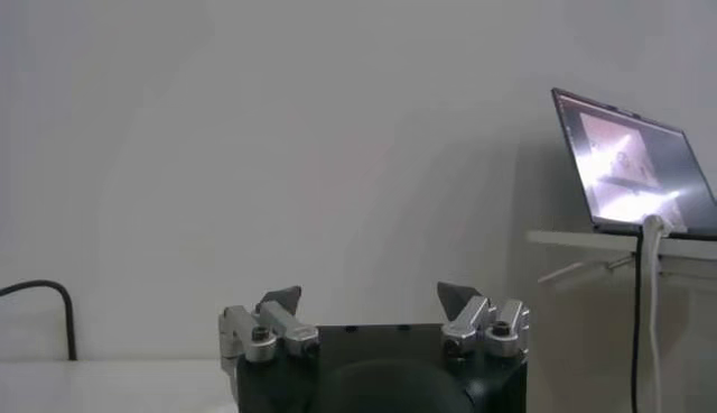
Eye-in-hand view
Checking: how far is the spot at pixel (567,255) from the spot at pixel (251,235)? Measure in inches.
20.1 inches or so.

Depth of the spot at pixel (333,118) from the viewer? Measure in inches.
Approximately 21.3 inches.

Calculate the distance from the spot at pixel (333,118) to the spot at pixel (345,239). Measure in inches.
It comes to 7.0 inches.

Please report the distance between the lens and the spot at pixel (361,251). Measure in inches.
22.0 inches or so.

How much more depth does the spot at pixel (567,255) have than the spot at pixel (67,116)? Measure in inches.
6.9 inches more distance.

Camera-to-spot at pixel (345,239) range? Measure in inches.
I'd say 21.7 inches.

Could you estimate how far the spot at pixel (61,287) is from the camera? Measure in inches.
I'd estimate 17.4 inches.

